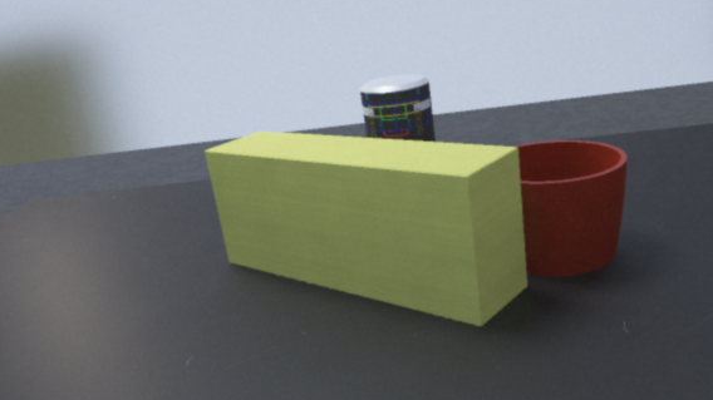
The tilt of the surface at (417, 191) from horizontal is 90°.
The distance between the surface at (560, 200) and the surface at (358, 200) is 0.137 metres.
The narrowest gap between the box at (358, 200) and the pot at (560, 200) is 0.010 metres.
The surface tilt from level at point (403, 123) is 90°.
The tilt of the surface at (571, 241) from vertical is 8°.
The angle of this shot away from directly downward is 72°.
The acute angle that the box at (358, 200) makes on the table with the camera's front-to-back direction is 47°.
